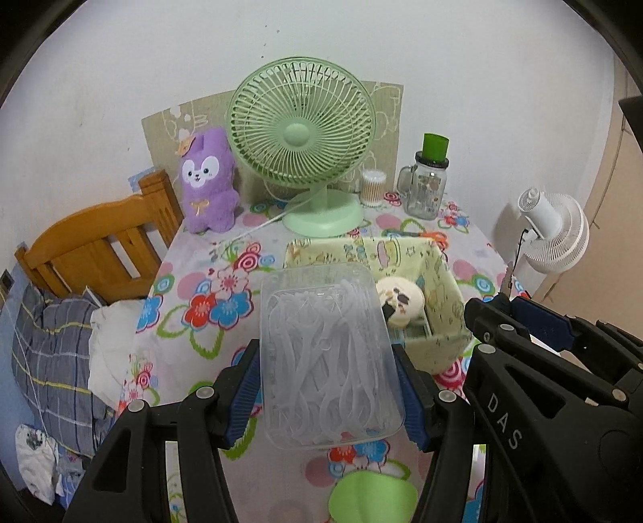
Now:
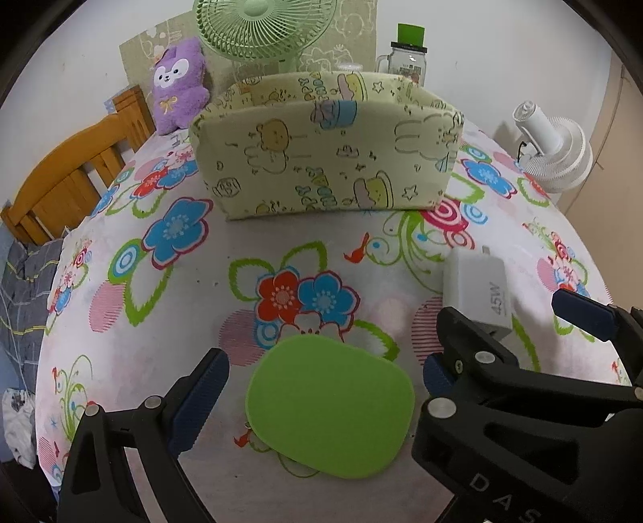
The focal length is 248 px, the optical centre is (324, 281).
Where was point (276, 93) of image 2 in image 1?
[322, 256]
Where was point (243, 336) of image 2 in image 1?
[322, 471]
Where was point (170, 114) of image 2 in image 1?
[202, 218]
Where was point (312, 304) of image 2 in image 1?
[362, 451]
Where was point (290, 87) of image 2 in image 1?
[336, 252]
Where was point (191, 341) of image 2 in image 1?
[285, 474]
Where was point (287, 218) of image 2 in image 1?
hidden
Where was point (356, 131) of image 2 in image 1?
hidden
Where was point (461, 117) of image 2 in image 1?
hidden
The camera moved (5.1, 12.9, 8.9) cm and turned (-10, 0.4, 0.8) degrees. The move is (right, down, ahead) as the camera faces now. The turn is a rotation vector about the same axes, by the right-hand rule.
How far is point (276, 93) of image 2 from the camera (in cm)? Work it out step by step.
Same point in image 1: (322, 256)
Lens distortion: too large to triangulate
Depth ≈ 22.2 cm
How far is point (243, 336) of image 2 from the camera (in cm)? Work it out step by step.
Same point in image 1: (322, 471)
Lens distortion: too large to triangulate
Depth ≈ 15.1 cm
